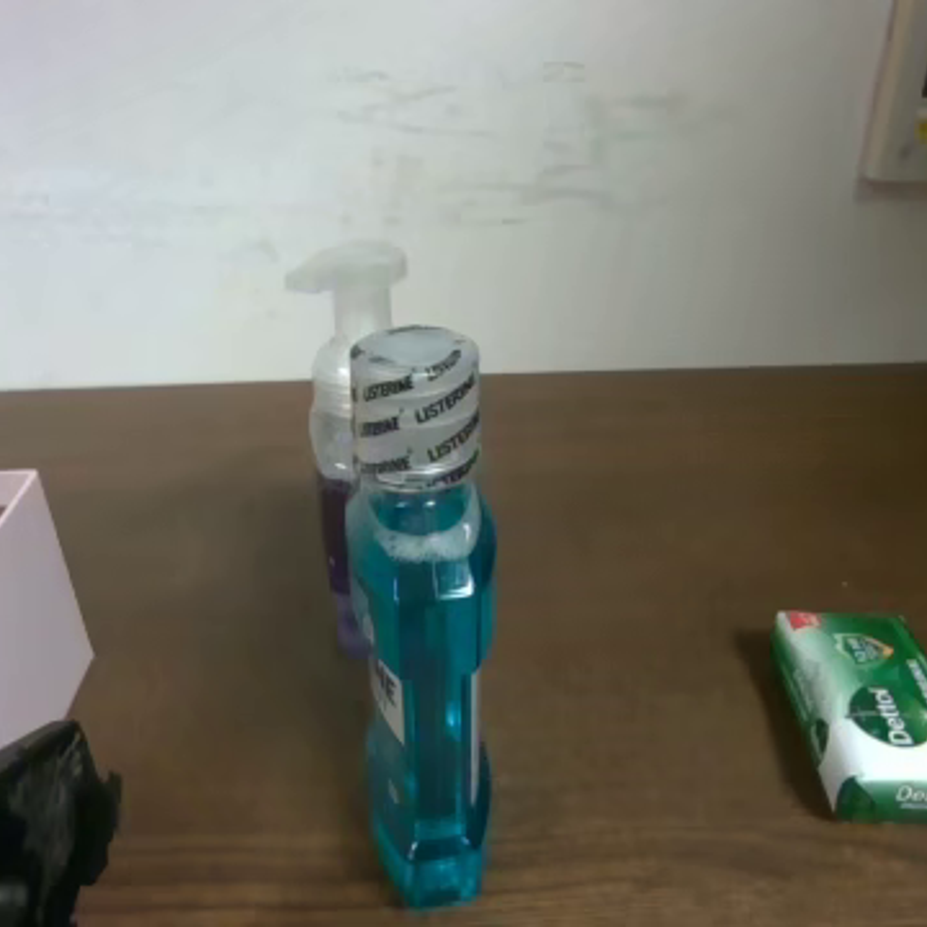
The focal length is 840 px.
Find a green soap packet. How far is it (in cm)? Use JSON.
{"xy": [881, 719], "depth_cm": 28.9}
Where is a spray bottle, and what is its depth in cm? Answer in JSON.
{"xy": [356, 269], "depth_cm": 54.6}
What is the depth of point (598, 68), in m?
0.548
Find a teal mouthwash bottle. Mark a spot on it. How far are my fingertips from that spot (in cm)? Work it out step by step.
Where the fingertips would meet: pixel (492, 767), depth ~ 9.5 cm
Teal mouthwash bottle: pixel (418, 516), depth ~ 20.4 cm
Ahead = object depth - fingertip depth = 20.4 - 9.5 = 10.9 cm
Right of the fingertips ~ -1.8 cm
Down from the fingertips ~ -2.1 cm
Distance = sqrt(ahead**2 + right**2 + down**2) = sqrt(10.9**2 + (-1.8)**2 + (-2.1)**2) = 11.2 cm
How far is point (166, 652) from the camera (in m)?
0.363
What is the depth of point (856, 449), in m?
0.539
